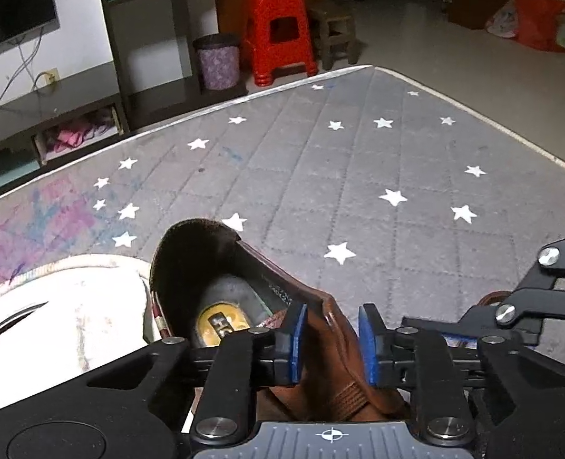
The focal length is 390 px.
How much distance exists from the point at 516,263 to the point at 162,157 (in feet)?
1.238

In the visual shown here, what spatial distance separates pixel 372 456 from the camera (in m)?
0.054

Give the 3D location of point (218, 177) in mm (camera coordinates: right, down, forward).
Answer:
(-65, -52, 392)

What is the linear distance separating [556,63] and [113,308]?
139.50 inches

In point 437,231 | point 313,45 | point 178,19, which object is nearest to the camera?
point 437,231

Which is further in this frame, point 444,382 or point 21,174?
point 21,174

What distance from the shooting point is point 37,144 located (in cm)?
150.5

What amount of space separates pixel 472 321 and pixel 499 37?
3.819m

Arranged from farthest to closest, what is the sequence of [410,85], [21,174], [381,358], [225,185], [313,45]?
[313,45] → [21,174] → [410,85] → [225,185] → [381,358]

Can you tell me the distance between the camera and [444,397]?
0.065 meters

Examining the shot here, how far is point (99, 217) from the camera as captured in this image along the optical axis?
1.202 feet

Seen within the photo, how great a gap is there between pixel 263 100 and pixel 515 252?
0.374 m

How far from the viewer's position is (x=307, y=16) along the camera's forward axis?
6.813 ft

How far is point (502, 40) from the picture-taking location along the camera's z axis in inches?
111.17

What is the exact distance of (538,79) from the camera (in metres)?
2.202

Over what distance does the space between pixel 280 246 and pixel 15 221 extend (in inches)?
12.51

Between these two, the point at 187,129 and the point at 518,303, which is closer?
the point at 518,303

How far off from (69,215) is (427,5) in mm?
4553

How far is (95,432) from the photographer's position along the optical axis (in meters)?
0.057

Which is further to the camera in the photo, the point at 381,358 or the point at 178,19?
the point at 178,19

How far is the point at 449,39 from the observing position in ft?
9.104

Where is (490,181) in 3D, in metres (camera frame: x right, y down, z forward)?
(0.209, -0.049, 0.357)

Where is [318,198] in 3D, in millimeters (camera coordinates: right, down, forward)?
(32, -28, 354)
